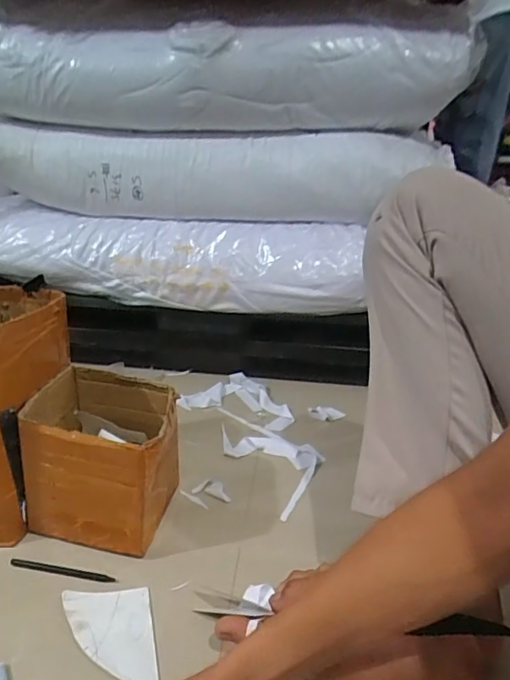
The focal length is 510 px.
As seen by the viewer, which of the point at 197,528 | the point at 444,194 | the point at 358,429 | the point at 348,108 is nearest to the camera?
the point at 444,194

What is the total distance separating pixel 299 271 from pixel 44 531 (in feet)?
2.075

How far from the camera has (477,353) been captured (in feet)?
1.710

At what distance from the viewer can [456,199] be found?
20.15 inches

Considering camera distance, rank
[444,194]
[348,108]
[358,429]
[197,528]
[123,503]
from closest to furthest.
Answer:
[444,194], [123,503], [197,528], [358,429], [348,108]

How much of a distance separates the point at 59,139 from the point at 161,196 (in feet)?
0.846

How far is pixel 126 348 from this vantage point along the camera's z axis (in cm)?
107.0

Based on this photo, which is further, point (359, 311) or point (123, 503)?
point (359, 311)

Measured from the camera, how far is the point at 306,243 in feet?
3.270

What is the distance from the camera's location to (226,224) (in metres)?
1.033

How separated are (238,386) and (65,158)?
0.590 metres

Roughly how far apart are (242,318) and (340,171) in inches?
13.14

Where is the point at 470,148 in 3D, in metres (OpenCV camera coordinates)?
(0.848, -0.751, 2.134)

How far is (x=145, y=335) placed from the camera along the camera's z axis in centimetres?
105.5

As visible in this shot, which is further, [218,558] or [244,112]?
[244,112]

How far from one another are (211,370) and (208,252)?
248mm

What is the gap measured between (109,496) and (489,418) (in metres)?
0.424

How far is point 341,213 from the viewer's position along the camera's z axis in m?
1.012

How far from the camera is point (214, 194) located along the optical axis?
3.350ft

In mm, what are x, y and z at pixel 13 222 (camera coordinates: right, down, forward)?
(-524, -254, 1087)

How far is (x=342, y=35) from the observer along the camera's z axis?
3.272ft

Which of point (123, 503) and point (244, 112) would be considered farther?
point (244, 112)

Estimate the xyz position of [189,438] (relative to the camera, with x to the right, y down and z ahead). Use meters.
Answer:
(-0.114, 0.172, 0.860)
